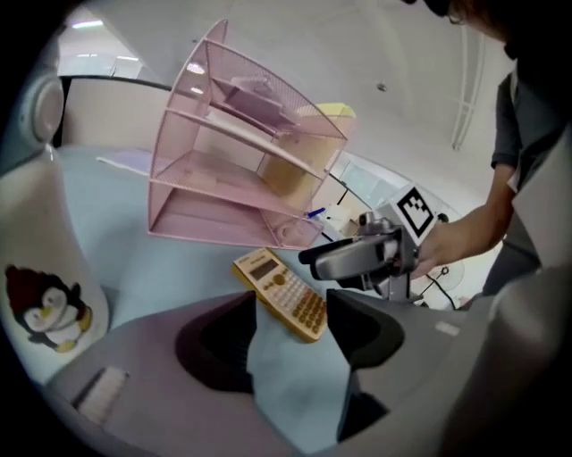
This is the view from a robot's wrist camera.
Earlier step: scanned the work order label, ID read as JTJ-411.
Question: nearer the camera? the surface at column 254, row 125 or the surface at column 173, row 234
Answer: Pretty sure it's the surface at column 173, row 234.

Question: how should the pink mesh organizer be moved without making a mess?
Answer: Keep it upright and level so whatever is on its shelves doesn't slide out.

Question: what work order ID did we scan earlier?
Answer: JTJ-411

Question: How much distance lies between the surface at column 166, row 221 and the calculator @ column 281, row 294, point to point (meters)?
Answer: Around 0.212 metres, point to point.

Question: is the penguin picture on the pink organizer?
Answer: No, it's on the white object at the left.

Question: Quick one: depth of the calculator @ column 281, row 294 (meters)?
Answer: Roughly 0.165 metres from the viewpoint.

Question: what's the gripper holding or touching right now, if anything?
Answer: It doesn't appear to be holding anything; the black jaws are open.

